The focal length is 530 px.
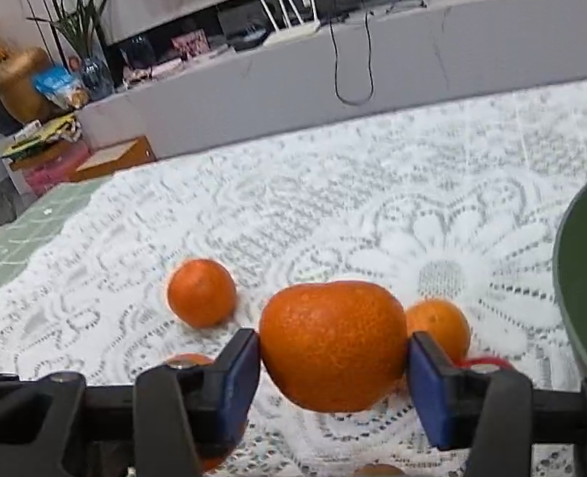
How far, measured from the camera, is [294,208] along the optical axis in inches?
17.63

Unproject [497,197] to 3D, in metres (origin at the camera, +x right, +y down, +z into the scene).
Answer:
(0.140, -0.028, 0.357)

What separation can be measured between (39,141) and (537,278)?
2175mm

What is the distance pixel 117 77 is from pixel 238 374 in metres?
2.381

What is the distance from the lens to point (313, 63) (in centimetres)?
172.0

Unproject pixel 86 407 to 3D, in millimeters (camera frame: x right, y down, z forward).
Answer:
(-36, 29, 87)

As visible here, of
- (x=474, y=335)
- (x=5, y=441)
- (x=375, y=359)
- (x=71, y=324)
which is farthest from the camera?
(x=71, y=324)

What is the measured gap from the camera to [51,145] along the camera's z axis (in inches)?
82.69

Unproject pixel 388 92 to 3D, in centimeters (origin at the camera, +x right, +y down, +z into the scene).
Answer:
(30.3, -47.1, 169.8)

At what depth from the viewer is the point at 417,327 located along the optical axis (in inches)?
9.00

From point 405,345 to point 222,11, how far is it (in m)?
2.088

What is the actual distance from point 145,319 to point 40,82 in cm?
218.9

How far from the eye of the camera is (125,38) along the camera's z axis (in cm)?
217.9

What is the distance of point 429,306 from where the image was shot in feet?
0.765

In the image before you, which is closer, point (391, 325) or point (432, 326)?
point (391, 325)

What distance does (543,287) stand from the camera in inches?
10.57

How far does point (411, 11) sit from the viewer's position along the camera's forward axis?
5.067 ft

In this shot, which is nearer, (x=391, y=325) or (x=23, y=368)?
(x=391, y=325)

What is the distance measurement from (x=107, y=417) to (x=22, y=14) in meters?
2.725

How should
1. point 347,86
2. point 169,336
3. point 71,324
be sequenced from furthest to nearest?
point 347,86
point 71,324
point 169,336

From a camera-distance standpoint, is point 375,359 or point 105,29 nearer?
point 375,359

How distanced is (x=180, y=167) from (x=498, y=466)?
61.2 cm

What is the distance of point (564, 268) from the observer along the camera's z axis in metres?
0.166
